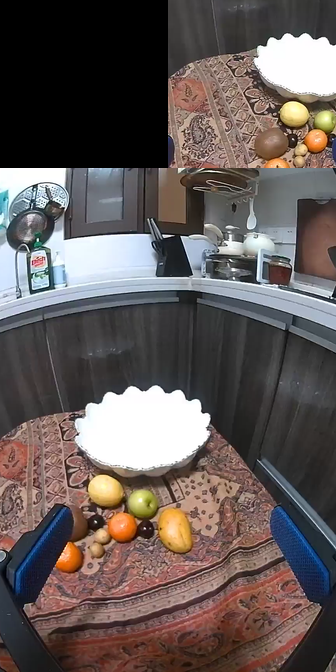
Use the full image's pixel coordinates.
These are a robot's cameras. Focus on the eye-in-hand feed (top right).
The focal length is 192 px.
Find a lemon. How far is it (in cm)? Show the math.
Position in the image: (294, 114)
Endpoints: (279, 114), (309, 114)
Apparent span = 309 − 279 = 30 px
Physical span ≈ 6.4 cm
Depth = focal length × physical span / apparent span = 192 × 6.4 / 30 = 41.0 cm
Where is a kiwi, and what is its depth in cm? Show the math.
Position in the image: (271, 142)
Endpoints: (255, 151), (286, 136)
Apparent span = √((286 − 255)² + (151 − 136)²) = 34 px
Physical span ≈ 6.5 cm
Depth = focal length × physical span / apparent span = 192 × 6.5 / 34 = 36.7 cm
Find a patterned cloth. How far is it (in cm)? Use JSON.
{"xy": [205, 112], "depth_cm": 45.2}
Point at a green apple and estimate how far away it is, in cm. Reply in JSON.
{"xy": [325, 121], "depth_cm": 37.4}
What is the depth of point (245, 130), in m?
0.407
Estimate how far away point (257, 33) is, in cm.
73.8
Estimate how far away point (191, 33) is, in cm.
63.6
